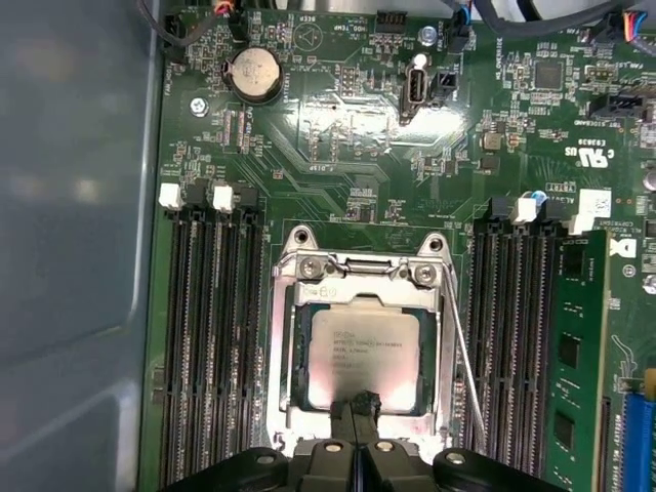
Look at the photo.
Is the camera more than 300 mm away from the round coin battery at x=254, y=73? Return JSON. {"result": false}
How far away does the cpu at x=365, y=343 sit from the point where this was shot in mm? Return JSON. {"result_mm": 162}
Please tell me the depth of the thin retention lever at x=462, y=347 as seen from the camera. Give it in mm. Return JSON. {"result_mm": 168}
Looking at this photo, what's the depth of the surface at x=353, y=204 in mm? Return JSON. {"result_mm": 171}
what depth is the surface at x=481, y=37 at
Give it in mm. Return JSON. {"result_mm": 172}
What's the length of the vector from the round coin battery at x=254, y=73 to the thin retention lever at x=462, y=347 in mm? Return JSON. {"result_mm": 142}
